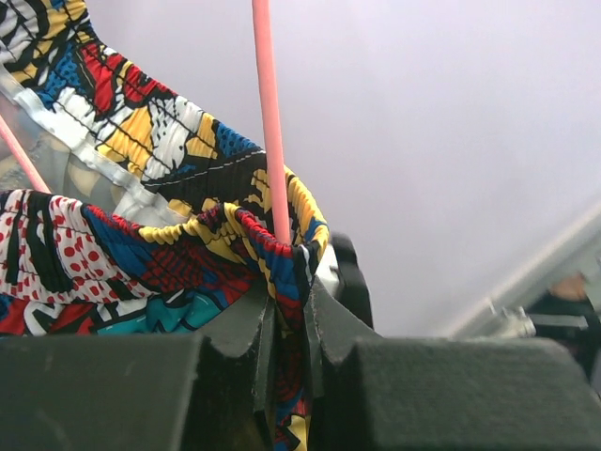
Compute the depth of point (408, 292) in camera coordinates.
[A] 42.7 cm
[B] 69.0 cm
[B] 69.0 cm
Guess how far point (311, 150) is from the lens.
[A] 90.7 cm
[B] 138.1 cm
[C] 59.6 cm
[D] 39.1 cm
[C] 59.6 cm
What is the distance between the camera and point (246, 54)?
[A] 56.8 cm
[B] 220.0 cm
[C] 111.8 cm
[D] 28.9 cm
[A] 56.8 cm
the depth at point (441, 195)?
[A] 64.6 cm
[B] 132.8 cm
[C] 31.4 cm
[A] 64.6 cm
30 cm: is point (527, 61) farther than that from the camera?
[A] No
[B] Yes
[B] Yes
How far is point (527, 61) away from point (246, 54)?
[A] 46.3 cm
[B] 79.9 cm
[A] 46.3 cm
